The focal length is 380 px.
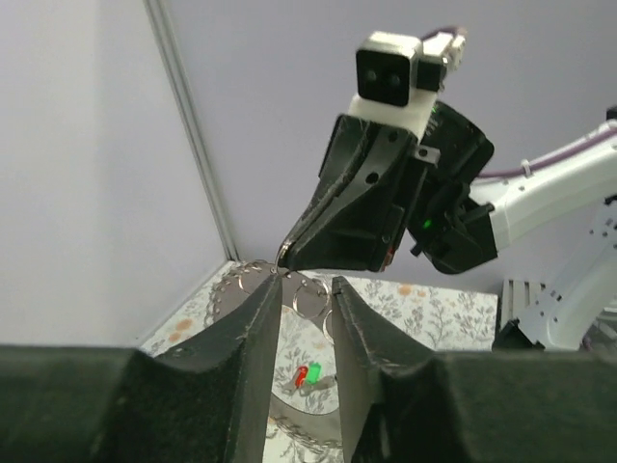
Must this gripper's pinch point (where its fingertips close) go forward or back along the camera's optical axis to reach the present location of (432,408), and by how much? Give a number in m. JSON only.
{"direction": "back", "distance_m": 0.113}

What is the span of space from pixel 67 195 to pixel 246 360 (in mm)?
768

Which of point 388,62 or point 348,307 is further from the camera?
point 388,62

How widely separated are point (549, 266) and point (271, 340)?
0.827m

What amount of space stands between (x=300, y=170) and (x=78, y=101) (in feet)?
1.533

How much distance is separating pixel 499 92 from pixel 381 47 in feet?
1.662

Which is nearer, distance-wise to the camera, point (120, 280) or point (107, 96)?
point (107, 96)

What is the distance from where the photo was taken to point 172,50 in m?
0.855

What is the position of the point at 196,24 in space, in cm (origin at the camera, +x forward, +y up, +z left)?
(81.1, 46.4, 25.1)

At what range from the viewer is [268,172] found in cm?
93.4

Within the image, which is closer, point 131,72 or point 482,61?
point 482,61

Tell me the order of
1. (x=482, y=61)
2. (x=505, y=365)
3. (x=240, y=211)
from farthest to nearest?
1. (x=240, y=211)
2. (x=482, y=61)
3. (x=505, y=365)

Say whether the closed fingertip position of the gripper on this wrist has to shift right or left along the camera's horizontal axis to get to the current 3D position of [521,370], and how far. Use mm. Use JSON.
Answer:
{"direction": "right", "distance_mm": 23}

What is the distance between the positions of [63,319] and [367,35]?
78.1 cm

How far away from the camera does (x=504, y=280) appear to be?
32.17 inches

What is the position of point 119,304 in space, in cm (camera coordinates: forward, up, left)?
(81.0, -14.7, 41.8)

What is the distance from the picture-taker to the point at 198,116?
0.934 metres

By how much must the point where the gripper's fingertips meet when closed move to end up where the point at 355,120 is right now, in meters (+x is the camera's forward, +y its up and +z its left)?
(0.106, 0.098, -0.034)

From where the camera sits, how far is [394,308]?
79.8cm

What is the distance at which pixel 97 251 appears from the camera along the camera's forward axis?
0.757 m

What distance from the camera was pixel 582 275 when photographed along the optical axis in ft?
1.422

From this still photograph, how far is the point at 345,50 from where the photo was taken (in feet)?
2.345

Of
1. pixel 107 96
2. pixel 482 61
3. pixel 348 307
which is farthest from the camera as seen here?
pixel 107 96

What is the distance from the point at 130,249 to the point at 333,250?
2.367 feet

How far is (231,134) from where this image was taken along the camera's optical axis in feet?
3.025

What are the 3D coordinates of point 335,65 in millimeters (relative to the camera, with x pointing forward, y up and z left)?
(736, 338, -49)

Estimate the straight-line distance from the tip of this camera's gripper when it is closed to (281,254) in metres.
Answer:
0.060
